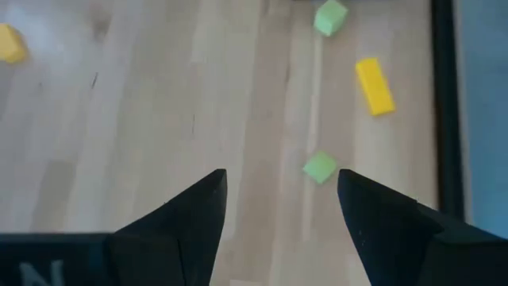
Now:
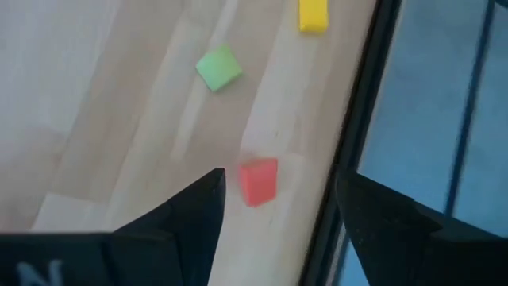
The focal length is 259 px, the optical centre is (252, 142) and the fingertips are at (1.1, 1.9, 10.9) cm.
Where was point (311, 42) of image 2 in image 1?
[385, 121]
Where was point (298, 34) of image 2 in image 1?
[372, 118]
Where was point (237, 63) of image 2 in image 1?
[333, 160]
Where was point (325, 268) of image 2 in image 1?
out of view
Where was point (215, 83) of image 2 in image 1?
[320, 178]
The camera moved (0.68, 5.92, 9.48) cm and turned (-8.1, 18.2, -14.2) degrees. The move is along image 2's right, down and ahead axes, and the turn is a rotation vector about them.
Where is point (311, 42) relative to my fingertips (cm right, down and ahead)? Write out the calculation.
Match in image 1: (385, 121)
Lens distortion: small
With the camera's turn undone = (385, 121) rotated by (8.1, -18.2, 14.2) degrees = (300, 109)
Shift in y = 109 - 42 = 67 px
Pixels from centre = 109 - 142 = -33 px
Depth = (focal length * move down - pixels from centre * move ahead) / shift = (259 * 5.92 - (-33) * 9.48) / 67 = (1533.28 - (-312.84)) / 67 = 1846.12 / 67 = 27.6 cm
Right of the camera = (x - centre x) * depth / focal length = (311 - 252) * 27.6 / 259 = 6.3 cm
Down from the camera = (y - centre y) * depth / focal length = (42 - 142) * 27.6 / 259 = -10.7 cm
Offset = (right, down, depth) - fingertips = (6.3, -10.7, 27.6) - (1.1, 1.9, 10.9) = (5.2, -12.6, 16.7) cm
Would the fingertips close on that exact spot? no
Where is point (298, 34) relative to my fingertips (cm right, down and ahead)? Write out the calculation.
Match in image 1: (372, 118)
Lens distortion: small
With the camera's turn undone = (372, 118) rotated by (8.1, -18.2, 14.2) degrees = (290, 103)
Shift in y = 103 - 34 = 69 px
Pixels from centre = 103 - 142 = -39 px
Depth = (focal length * move down - pixels from centre * move ahead) / shift = (259 * 5.92 - (-39) * 9.48) / 69 = (1533.28 - (-369.72)) / 69 = 1903 / 69 = 27.6 cm
Right of the camera = (x - centre x) * depth / focal length = (298 - 252) * 27.6 / 259 = 4.9 cm
Down from the camera = (y - centre y) * depth / focal length = (34 - 142) * 27.6 / 259 = -11.5 cm
Offset = (right, down, depth) - fingertips = (4.9, -11.5, 27.6) - (1.1, 1.9, 10.9) = (3.8, -13.4, 16.7) cm
Would the fingertips close on that exact spot? no
